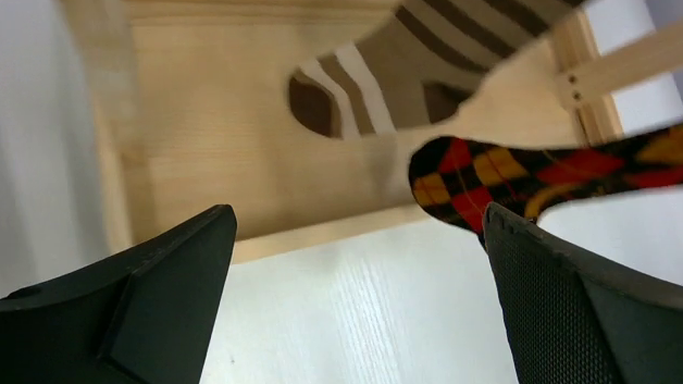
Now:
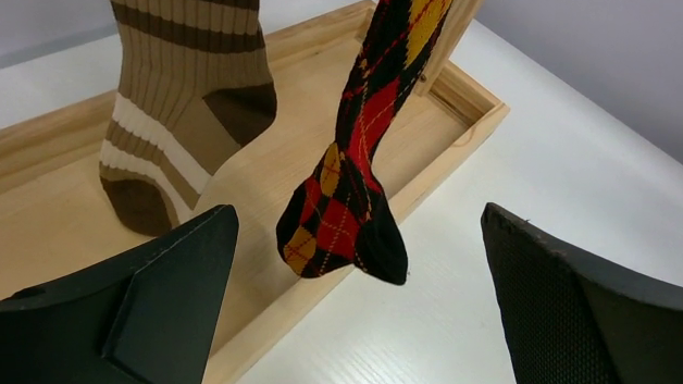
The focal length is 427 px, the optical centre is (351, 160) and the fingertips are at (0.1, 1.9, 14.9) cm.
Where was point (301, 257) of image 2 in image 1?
[429, 196]
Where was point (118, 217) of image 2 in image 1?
[287, 100]
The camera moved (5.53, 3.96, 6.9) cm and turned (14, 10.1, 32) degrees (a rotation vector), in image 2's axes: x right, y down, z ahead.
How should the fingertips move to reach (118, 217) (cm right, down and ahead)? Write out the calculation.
Match in image 1: (287, 100)
Lens distortion: small
Without the rotation = (287, 100) rotated by (-14, -10.1, -32) degrees = (216, 266)
Shift in x = 216 - 118 = 98 px
Pixels from centre = 216 - 351 = -135 px
Depth = (focal length * move right - pixels from centre * move ahead) / shift = (427 * 5.53 - (-135) * 6.9) / 98 = (2361.31 - (-931.5)) / 98 = 3292.81 / 98 = 33.6 cm
Right of the camera ≈ -18.6 cm
Down from the camera ≈ 4.5 cm
Offset = (right, down, depth) - fingertips = (-18.6, 4.5, 33.6) - (0.1, 1.9, 14.9) = (-18.7, 2.6, 18.7) cm
Is that point where the fingertips would close? no
